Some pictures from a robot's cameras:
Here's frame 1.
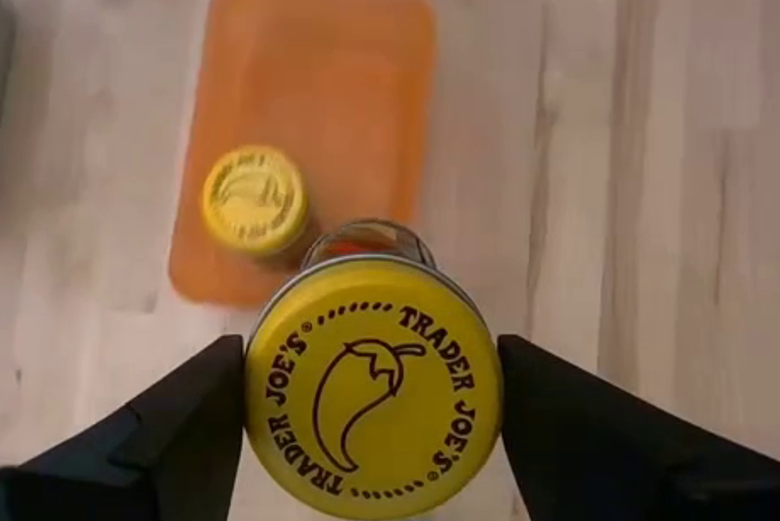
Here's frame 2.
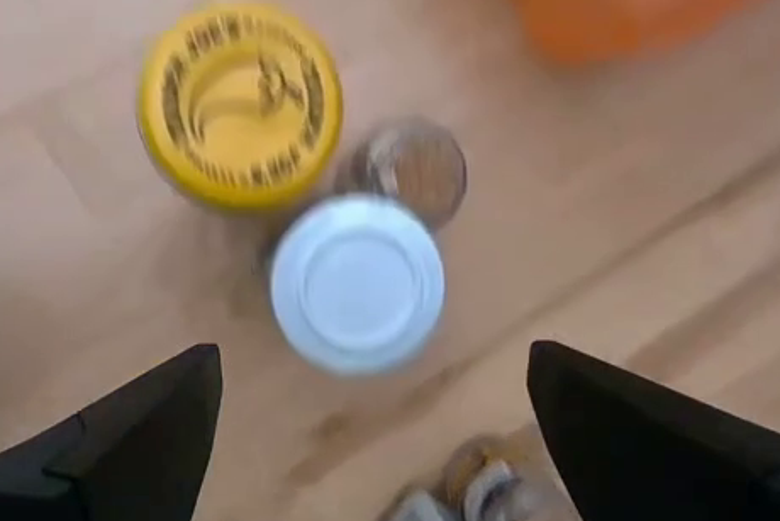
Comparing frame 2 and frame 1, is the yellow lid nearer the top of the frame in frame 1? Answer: no
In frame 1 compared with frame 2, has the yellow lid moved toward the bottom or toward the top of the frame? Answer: toward the bottom
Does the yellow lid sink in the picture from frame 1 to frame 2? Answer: no
